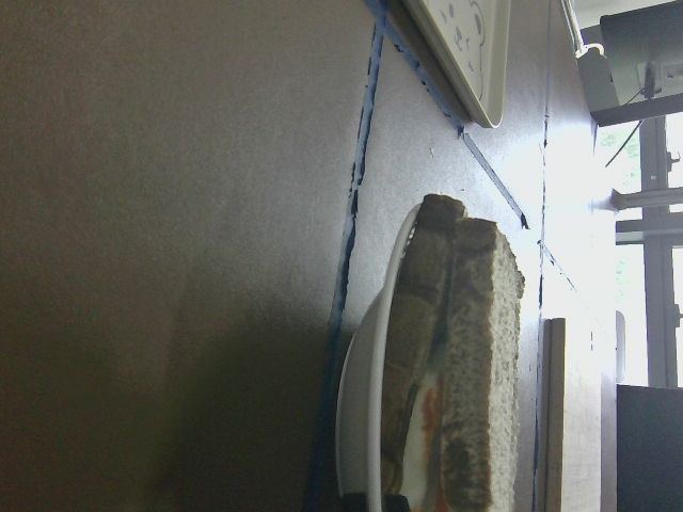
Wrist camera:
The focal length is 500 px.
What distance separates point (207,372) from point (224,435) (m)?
0.023 m

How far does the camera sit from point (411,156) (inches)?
11.8 in

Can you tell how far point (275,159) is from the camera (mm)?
196 mm

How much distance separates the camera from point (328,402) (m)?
0.218 m

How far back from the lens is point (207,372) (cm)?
16.3 cm

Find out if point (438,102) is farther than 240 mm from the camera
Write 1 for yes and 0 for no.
1

